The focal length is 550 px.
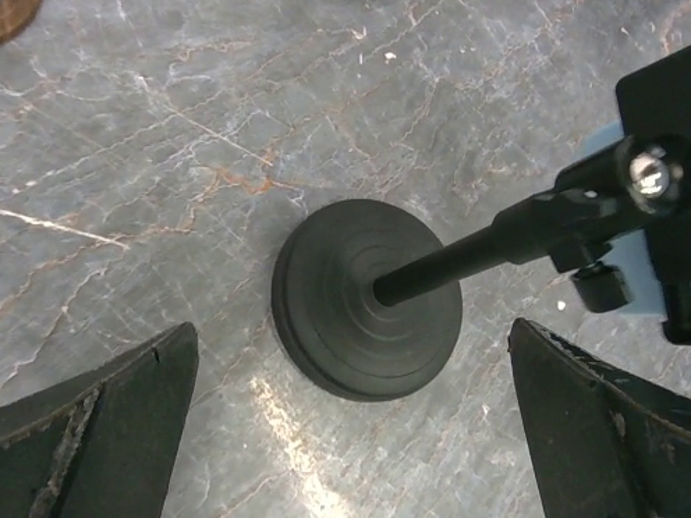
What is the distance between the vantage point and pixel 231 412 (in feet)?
0.85

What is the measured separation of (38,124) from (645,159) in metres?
0.26

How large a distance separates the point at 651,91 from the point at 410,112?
0.20m

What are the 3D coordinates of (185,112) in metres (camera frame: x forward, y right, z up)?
(0.291, -0.084, 0.077)

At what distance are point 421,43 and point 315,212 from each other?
16.2 centimetres

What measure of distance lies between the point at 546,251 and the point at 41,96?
23.9cm

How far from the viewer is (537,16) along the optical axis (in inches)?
17.31

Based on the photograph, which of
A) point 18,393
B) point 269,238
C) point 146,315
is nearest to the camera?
point 18,393

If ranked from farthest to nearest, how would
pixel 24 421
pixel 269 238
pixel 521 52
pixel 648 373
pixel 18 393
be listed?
pixel 521 52 → pixel 648 373 → pixel 269 238 → pixel 18 393 → pixel 24 421

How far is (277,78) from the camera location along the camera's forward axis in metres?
0.32

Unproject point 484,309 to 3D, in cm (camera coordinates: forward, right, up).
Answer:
(33.9, 8.7, -3.2)

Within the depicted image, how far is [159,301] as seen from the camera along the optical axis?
26.0cm

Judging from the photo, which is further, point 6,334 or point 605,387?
point 6,334

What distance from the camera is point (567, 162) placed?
40.9cm

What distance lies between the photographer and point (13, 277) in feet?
0.78

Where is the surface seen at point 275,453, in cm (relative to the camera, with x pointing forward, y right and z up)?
(26.4, -3.4, -9.4)

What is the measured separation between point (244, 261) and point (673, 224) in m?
0.19

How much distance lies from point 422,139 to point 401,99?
30mm

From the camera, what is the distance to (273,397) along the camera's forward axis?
0.887ft

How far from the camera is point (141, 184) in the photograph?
271 millimetres

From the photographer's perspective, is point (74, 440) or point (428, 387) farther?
point (428, 387)

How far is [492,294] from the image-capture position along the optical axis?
13.59 inches

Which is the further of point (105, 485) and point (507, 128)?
point (507, 128)
